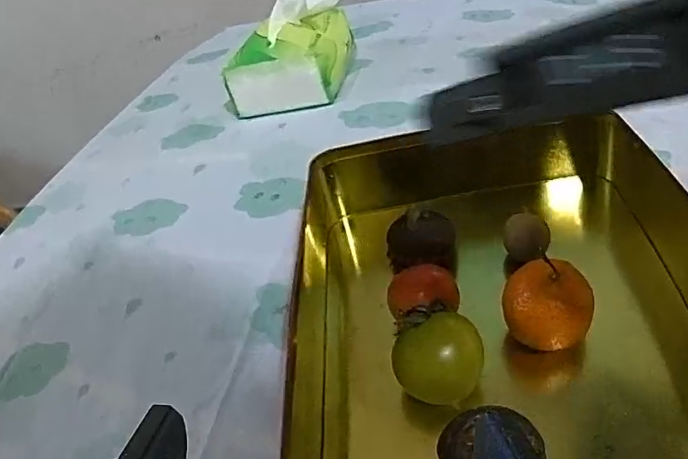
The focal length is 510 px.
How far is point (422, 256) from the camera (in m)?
0.252
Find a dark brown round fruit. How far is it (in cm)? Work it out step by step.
Position in the image: (419, 235)
Endpoints: (386, 239), (455, 240)
Size in pixels = √((455 - 386)² + (240 - 239)²) = 69 px
Physical size ≈ 3.5 cm
Distance from the camera = focal length × physical size / size in pixels = 510 × 3.5 / 69 = 25.9 cm
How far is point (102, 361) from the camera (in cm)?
27.2
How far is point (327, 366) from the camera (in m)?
0.226
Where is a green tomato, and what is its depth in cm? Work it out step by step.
Position in the image: (438, 355)
Endpoints: (399, 382), (481, 340)
Size in pixels = √((481 - 399)² + (382 - 340)²) = 92 px
Physical size ≈ 3.6 cm
Distance from the camera = focal length × physical size / size in pixels = 510 × 3.6 / 92 = 20.0 cm
